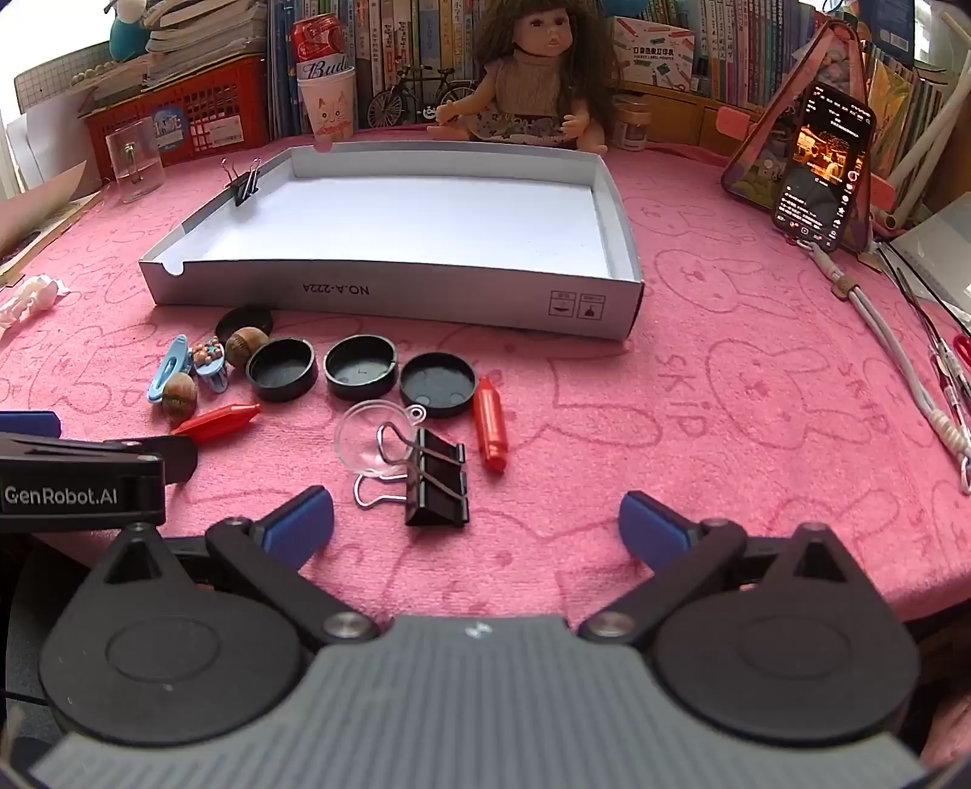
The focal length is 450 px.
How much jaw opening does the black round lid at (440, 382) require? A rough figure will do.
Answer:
roughly 3 cm
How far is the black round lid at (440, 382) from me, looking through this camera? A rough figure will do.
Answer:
roughly 20 cm
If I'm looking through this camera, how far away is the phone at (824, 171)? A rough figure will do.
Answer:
roughly 31 cm
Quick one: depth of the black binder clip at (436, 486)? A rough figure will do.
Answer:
roughly 15 cm
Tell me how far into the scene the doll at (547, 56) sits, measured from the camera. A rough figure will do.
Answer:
roughly 42 cm
